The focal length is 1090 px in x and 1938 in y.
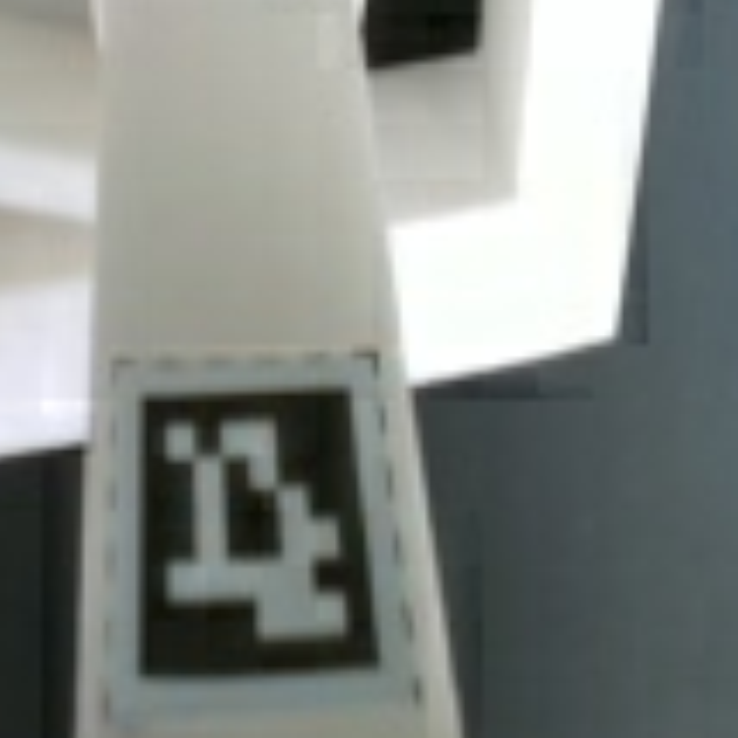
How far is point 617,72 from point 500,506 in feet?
0.273

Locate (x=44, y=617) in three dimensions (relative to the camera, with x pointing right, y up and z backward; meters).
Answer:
(-0.075, -0.032, -0.245)

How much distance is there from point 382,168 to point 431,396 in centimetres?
5.2

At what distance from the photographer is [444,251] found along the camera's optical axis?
0.634 feet

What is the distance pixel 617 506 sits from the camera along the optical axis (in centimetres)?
26.2

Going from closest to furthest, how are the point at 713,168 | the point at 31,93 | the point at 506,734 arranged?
the point at 31,93
the point at 713,168
the point at 506,734

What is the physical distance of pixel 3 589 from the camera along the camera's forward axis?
24.0 centimetres

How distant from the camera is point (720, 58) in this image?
226 millimetres

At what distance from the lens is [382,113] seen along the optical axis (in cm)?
20.5

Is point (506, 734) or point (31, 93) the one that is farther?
point (506, 734)

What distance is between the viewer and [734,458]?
26.3cm

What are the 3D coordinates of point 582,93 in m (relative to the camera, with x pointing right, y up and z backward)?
(0.034, 0.025, -0.187)

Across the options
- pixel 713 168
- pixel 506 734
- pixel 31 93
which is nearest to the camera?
pixel 31 93

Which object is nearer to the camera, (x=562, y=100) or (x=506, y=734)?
(x=562, y=100)

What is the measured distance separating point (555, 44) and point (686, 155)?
60 mm

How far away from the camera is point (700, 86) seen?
8.96 inches

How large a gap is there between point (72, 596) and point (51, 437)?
0.196ft

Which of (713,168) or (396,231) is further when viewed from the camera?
(713,168)

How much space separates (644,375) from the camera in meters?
0.250

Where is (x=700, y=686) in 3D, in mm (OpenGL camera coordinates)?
(83, -46, -288)

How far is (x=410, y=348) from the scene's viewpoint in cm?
19.9

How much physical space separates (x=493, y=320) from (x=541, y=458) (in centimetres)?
5.9

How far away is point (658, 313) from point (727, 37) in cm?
3.6
